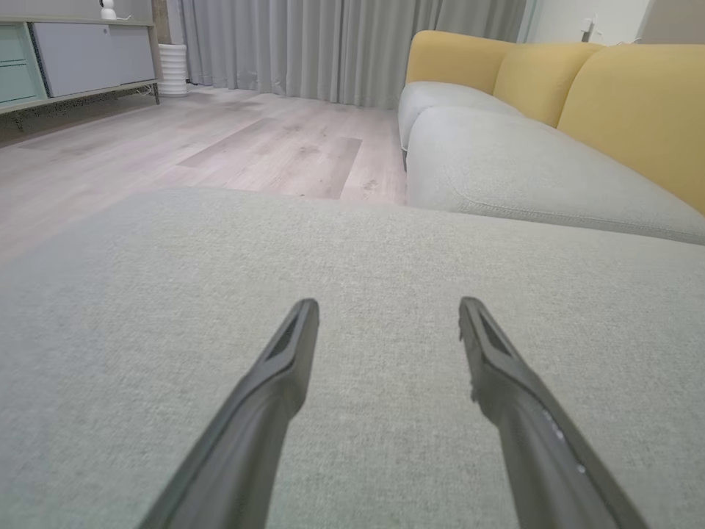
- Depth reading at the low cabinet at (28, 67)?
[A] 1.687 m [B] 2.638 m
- [A]
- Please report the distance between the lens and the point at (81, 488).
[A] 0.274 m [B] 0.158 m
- [B]
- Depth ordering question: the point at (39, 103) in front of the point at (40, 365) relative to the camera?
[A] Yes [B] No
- [B]
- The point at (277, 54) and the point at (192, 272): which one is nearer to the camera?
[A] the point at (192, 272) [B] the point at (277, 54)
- [A]
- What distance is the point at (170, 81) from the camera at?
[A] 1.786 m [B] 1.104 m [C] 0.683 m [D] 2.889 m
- [D]
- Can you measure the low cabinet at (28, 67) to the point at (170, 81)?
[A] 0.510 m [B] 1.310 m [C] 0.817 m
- [B]
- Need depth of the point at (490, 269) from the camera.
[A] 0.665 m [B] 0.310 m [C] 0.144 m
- [B]
